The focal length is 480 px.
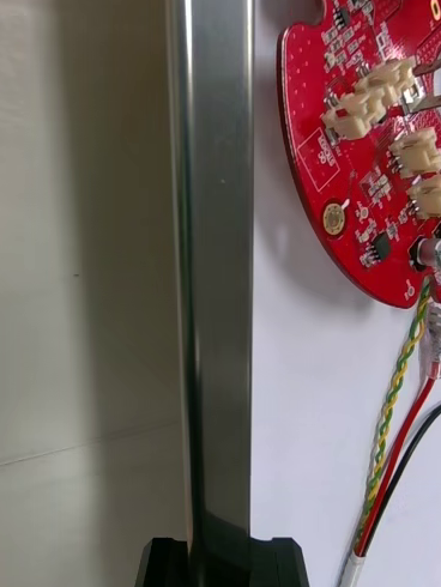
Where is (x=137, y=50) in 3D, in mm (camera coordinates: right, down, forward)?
(-18, -51, 103)

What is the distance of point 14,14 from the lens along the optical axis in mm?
92

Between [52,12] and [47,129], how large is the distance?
0.071 feet

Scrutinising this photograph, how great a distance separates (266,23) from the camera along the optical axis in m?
0.117

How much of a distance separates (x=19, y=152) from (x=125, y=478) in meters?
0.086

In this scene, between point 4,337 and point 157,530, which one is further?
point 157,530

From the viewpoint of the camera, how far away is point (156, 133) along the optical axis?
109 mm

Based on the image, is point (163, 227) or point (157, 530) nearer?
point (163, 227)

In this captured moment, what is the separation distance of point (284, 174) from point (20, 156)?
67mm

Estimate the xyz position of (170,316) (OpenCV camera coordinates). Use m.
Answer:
(-0.013, 0.006, 0.122)

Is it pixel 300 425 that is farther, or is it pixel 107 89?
pixel 300 425

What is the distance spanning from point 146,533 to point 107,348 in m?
0.061

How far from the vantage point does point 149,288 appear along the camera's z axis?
11.7 centimetres

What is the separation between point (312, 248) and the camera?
0.463 ft

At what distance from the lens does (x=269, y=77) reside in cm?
12.2

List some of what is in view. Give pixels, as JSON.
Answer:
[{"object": "black cable", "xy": [426, 425]}, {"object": "board", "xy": [355, 156]}]

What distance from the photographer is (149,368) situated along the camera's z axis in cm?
12.2

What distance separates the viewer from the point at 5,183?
98mm
